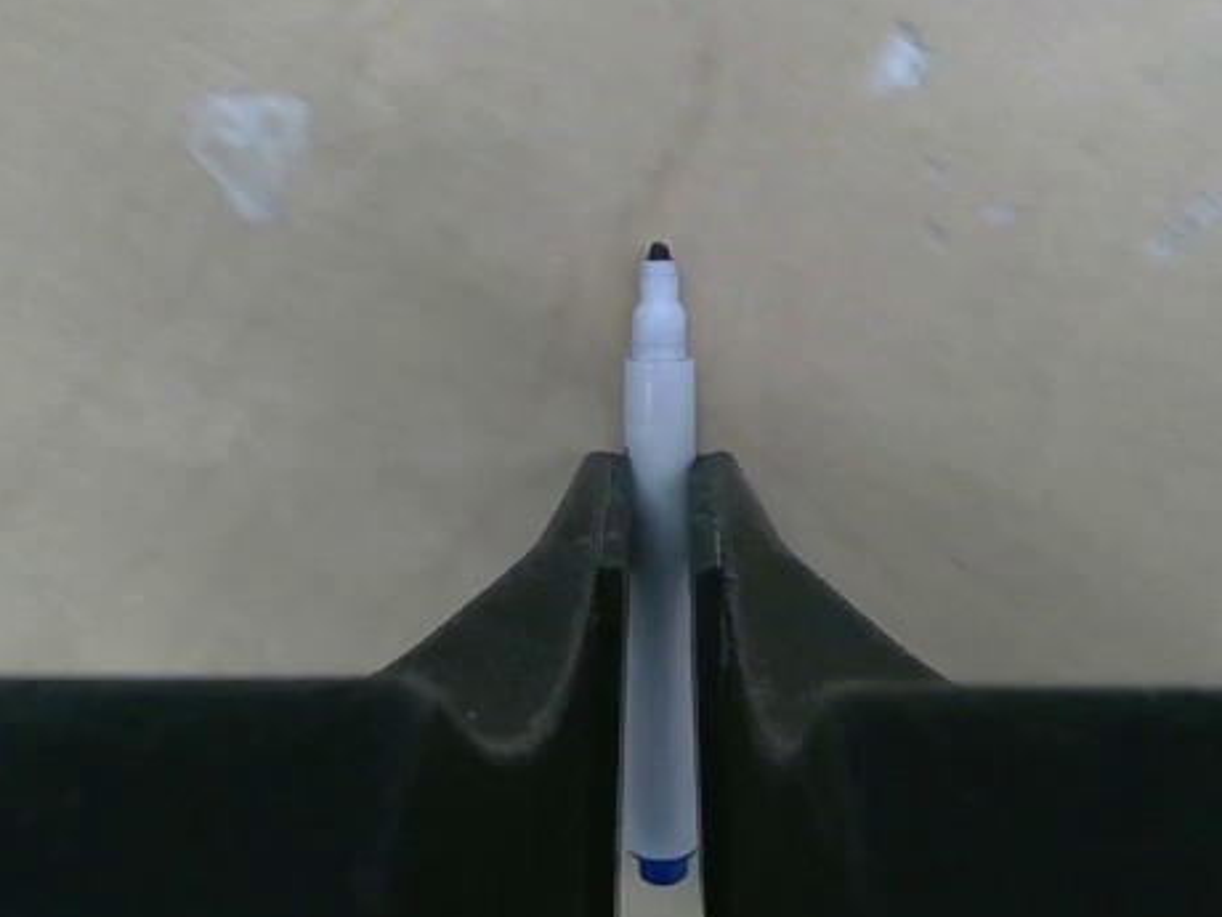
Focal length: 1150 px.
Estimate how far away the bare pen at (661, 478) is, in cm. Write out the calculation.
Real size ≈ 8.5 cm
Endpoints: (661, 245), (661, 886)
Size in the image = 886 − 245 = 641 px
Depth = focal length × real size / size in the image = 1150 × 8.5 / 641 = 15.2 cm
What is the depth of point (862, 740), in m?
0.034
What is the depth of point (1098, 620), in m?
0.151
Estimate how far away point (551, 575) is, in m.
0.100
